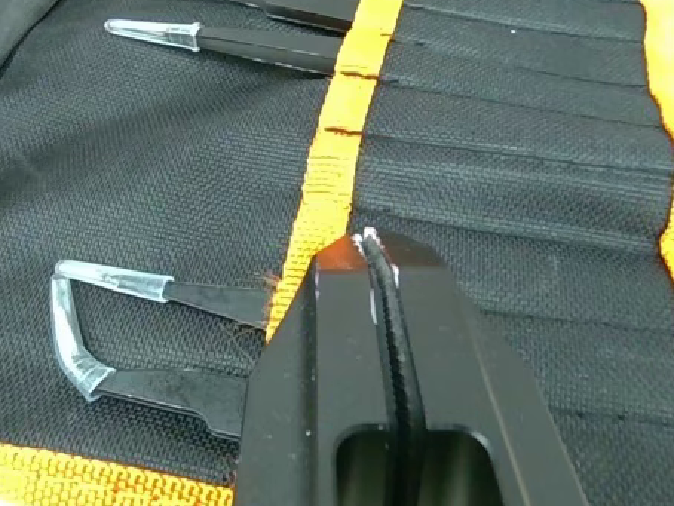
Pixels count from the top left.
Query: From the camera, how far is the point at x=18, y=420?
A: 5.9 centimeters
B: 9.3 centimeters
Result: B
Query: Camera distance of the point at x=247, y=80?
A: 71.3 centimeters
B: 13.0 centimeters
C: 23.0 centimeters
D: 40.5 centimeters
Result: B
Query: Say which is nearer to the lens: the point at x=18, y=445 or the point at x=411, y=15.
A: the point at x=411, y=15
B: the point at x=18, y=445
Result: B
